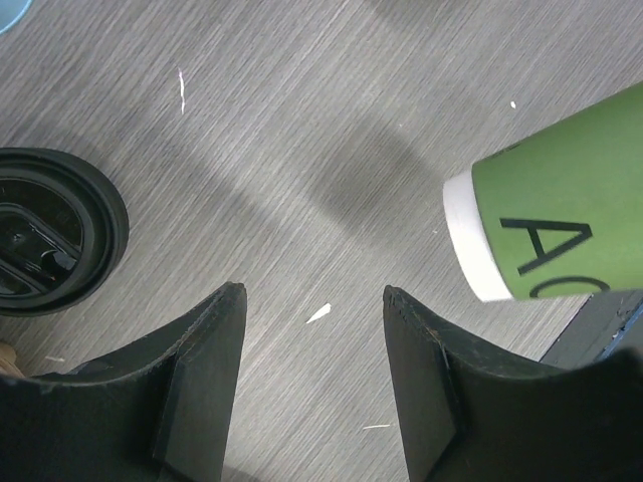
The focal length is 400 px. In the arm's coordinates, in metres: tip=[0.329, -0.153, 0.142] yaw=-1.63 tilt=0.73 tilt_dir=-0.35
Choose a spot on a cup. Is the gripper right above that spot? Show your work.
Cup: pixel (544, 213)
Spot straight below the gripper: (269, 237)
Error right in the picture ≈ 0.078 m
Error up in the picture ≈ 0.030 m
Picture right, in the arm's axes = (cos(yaw), sin(yaw)) = (cos(-1.63), sin(-1.63)) = (-0.059, -0.998)
Picture up, in the arm's axes = (-sin(yaw), cos(yaw)) = (0.998, -0.059)
Move = error right × picture right + error up × picture up = 0.078 × (-0.059, -0.998) + 0.030 × (0.998, -0.059) = (0.025, -0.080) m
Target = tip + move = (0.329, -0.153) + (0.025, -0.080) = (0.354, -0.233) m
Distance to move = √(0.025² + (-0.080)²) = 0.084 m
Lined up (within 0.02 m)? 0.084 ≥ 0.02, so no
